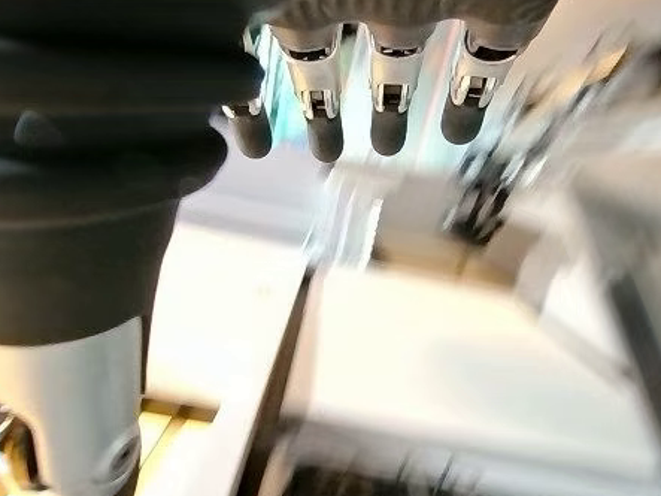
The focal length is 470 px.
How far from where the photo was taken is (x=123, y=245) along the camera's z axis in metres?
0.074

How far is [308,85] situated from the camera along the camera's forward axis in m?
0.151

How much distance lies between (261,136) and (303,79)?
0.030 meters

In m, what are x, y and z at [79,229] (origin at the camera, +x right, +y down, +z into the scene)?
(-0.036, -0.003, 0.068)

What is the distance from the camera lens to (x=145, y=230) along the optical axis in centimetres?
7.5

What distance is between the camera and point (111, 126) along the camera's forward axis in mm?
62

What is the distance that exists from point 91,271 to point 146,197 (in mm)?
16

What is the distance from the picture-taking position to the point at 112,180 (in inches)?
2.52

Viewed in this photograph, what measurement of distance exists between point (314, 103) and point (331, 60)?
0.064ft

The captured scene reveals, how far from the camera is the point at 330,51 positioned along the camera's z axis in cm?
13.8

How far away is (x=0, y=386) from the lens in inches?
3.19

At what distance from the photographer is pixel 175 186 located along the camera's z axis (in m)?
0.071

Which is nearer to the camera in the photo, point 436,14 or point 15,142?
point 15,142

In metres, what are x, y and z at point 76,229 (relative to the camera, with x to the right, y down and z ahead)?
(-0.036, -0.003, 0.068)

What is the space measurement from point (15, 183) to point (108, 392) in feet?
0.156

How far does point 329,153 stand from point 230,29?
12.4 centimetres

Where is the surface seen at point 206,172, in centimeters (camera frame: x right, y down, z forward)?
(-2.0, -1.2, 7.5)

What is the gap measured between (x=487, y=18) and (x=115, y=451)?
4.55 inches

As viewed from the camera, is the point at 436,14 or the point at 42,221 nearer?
the point at 42,221

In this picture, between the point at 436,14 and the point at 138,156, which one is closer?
the point at 138,156

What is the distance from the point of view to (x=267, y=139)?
174 millimetres
